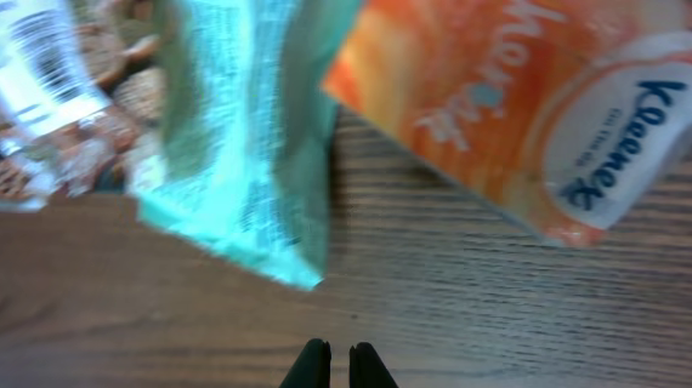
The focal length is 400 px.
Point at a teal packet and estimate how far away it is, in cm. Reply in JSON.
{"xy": [248, 49], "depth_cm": 9.8}
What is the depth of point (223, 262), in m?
0.169
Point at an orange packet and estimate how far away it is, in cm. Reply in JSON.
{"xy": [550, 97], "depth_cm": 8.1}
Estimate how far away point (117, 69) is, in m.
0.106
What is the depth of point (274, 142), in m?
0.106
